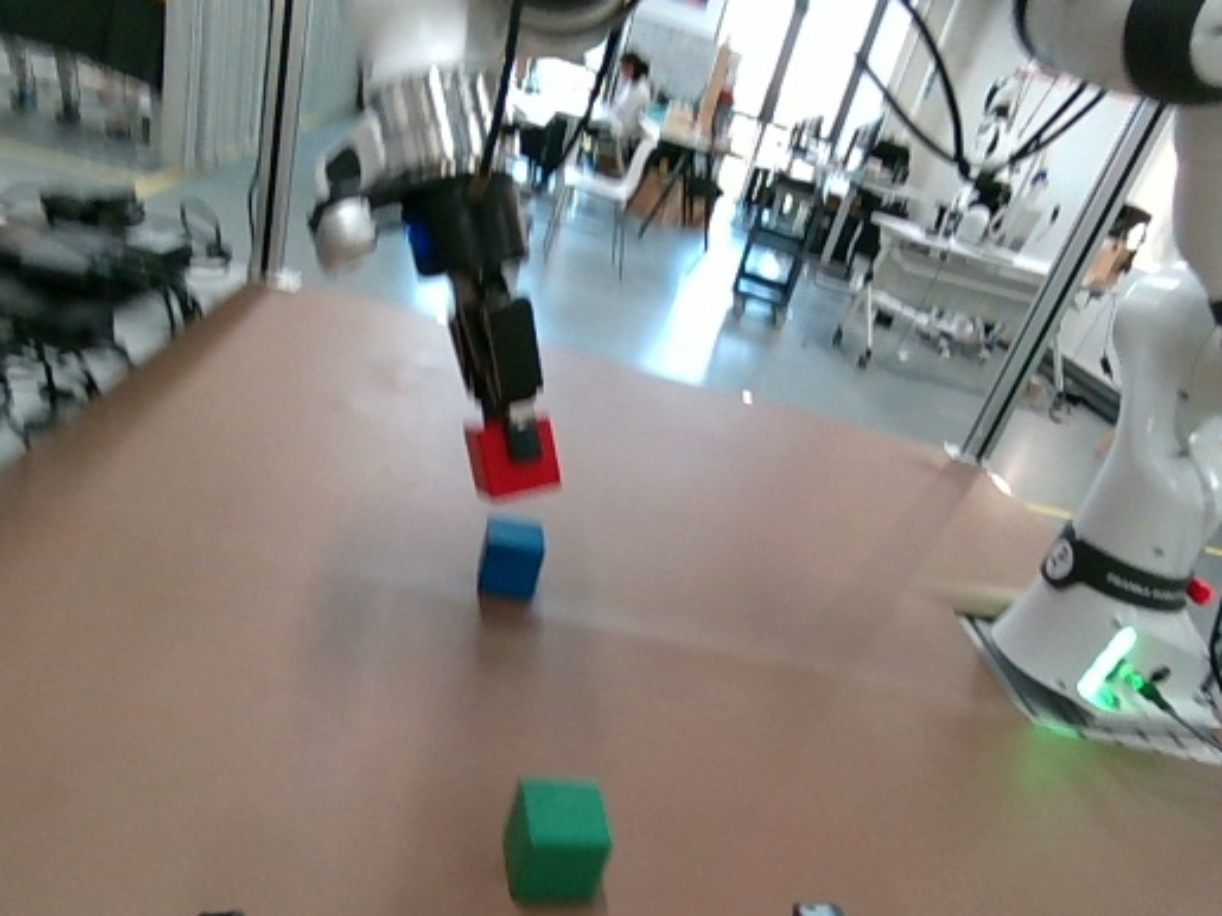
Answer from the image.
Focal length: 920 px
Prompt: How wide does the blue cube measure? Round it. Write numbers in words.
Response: Six centimetres.

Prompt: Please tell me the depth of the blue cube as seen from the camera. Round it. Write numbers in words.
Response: Eighty centimetres.

